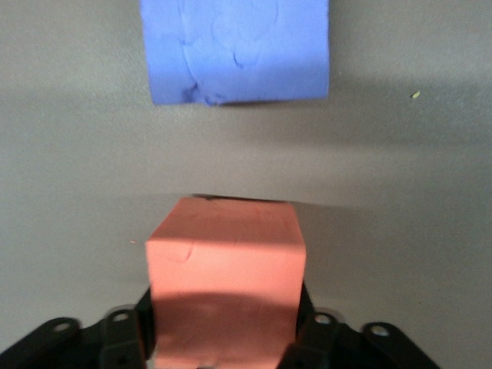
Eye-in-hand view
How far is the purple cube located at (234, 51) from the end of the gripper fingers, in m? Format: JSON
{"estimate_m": 0.126}
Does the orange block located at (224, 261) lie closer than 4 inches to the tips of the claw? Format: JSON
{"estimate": true}
